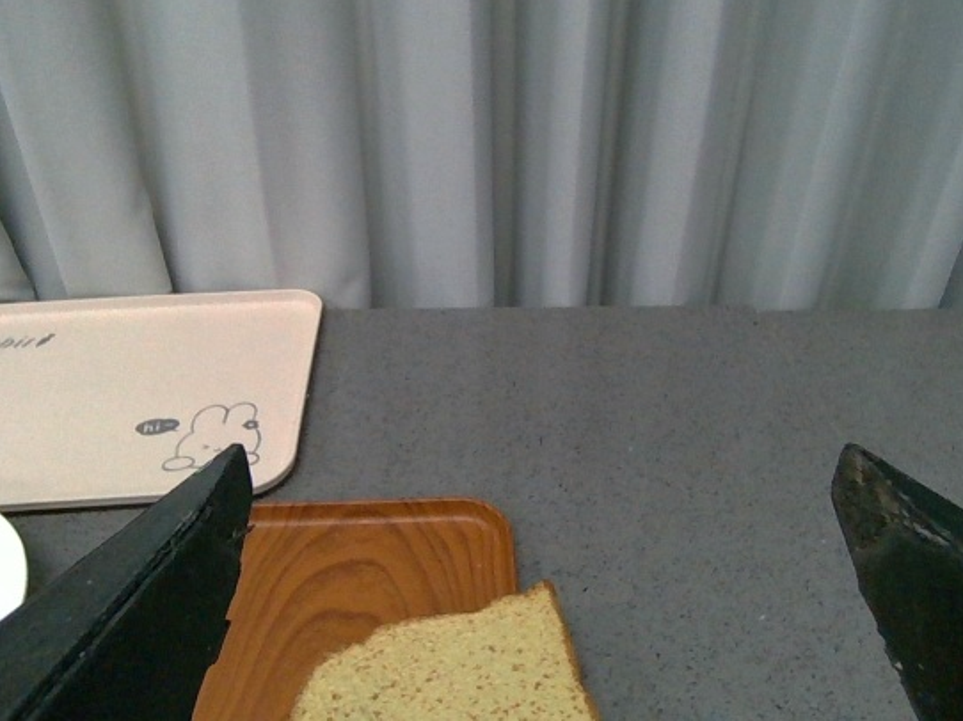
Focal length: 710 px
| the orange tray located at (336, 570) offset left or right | left by 9 centimetres |
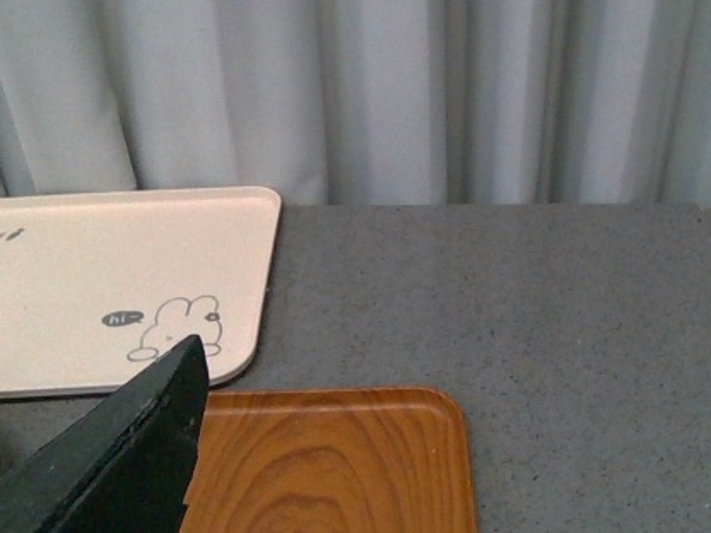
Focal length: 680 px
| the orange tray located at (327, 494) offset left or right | left by 6 centimetres |
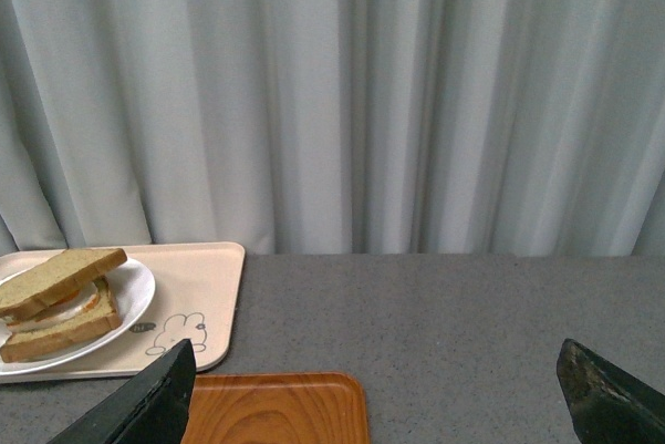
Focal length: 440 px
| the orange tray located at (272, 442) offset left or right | left by 6 centimetres |
